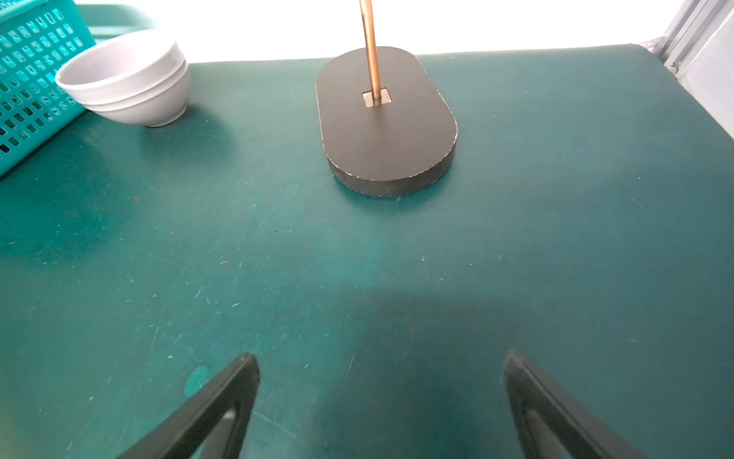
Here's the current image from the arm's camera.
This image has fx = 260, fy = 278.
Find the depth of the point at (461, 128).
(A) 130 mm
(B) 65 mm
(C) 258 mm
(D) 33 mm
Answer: C
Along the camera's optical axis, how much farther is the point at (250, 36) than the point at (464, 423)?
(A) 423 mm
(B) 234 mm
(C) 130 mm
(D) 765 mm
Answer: B
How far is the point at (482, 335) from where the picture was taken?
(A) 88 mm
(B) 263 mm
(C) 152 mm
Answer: C
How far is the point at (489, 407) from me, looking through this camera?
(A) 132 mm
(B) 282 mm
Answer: A
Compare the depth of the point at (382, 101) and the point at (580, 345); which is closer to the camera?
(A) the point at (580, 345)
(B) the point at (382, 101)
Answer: A
